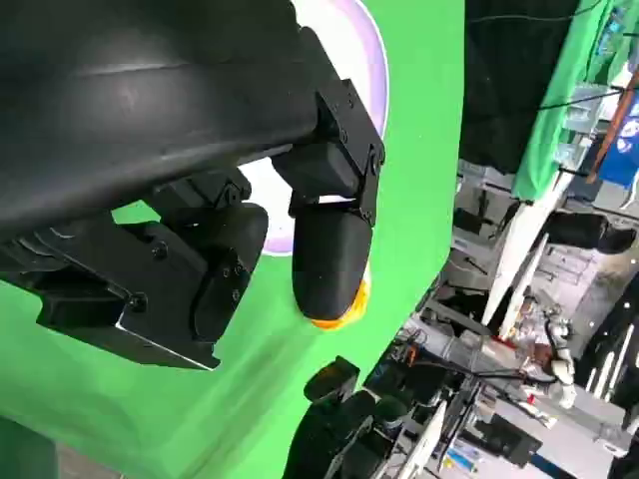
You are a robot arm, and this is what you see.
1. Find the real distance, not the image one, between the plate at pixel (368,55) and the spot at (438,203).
About 0.37 m.
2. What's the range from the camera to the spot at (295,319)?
About 0.42 m.
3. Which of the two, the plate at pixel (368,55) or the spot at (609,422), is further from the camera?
The spot at (609,422).
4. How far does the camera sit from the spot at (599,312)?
About 3.85 m.
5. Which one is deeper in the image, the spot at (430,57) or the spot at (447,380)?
The spot at (447,380).
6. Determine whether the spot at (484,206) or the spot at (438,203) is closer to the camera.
The spot at (438,203).
